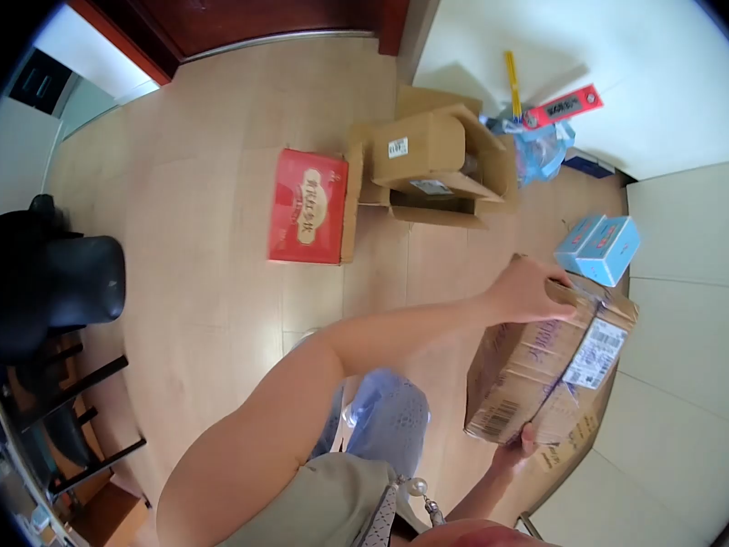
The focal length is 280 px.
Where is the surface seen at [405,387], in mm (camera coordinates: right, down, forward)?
(79, 222, 510)

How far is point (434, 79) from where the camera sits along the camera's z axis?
583 mm

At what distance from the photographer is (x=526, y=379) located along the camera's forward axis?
315mm

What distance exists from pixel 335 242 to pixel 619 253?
88.8cm

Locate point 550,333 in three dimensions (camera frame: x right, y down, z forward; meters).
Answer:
(0.232, 0.072, 0.290)

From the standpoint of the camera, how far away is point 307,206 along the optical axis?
59.6 centimetres

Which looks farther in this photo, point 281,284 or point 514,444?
point 281,284

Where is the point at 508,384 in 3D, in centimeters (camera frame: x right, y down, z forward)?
(19.5, 14.9, 32.5)

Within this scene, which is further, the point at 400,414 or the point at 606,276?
the point at 606,276

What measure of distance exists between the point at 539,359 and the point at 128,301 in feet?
4.32

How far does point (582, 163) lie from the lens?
2.598 ft

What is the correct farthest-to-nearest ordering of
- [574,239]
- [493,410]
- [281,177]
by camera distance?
[574,239], [281,177], [493,410]

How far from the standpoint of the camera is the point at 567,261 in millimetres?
784

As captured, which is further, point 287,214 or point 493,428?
point 287,214

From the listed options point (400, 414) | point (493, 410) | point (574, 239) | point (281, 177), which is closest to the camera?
point (493, 410)

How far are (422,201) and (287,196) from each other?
45.2 cm

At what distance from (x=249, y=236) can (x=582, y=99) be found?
39.59 inches

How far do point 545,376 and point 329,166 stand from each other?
23.46 inches

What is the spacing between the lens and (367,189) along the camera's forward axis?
72.0cm

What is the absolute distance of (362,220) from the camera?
2.832ft

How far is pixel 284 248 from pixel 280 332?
0.40 m

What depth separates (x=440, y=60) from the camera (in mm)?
510

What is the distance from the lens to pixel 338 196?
64.0cm
